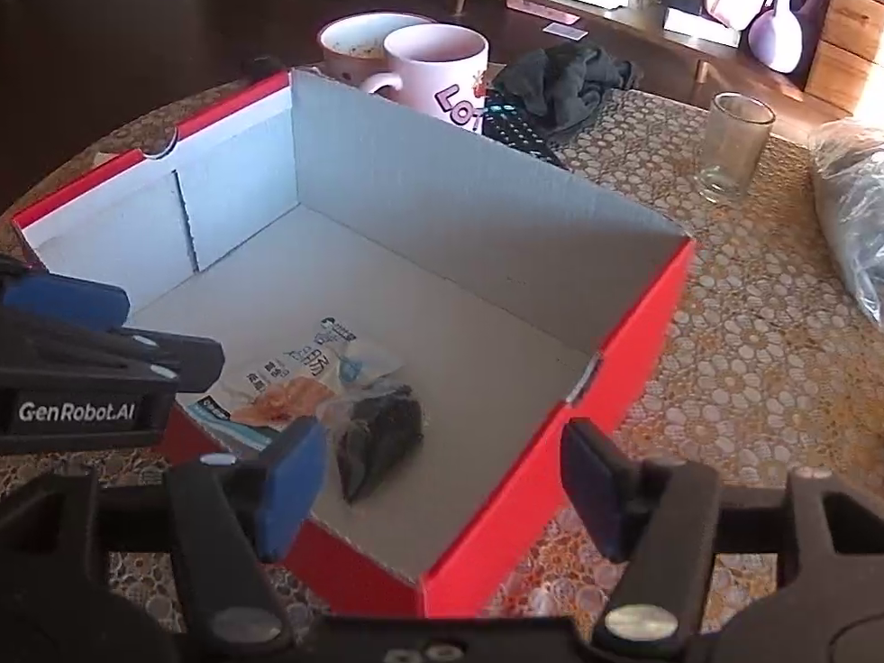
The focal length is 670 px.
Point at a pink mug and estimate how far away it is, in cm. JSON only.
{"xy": [442, 50], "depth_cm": 51.6}
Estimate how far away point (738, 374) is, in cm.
37.8
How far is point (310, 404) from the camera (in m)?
0.334
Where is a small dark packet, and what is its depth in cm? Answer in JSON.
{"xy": [382, 429], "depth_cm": 30.9}
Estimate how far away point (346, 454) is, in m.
0.307
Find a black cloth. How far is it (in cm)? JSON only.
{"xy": [562, 87], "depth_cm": 56.3}
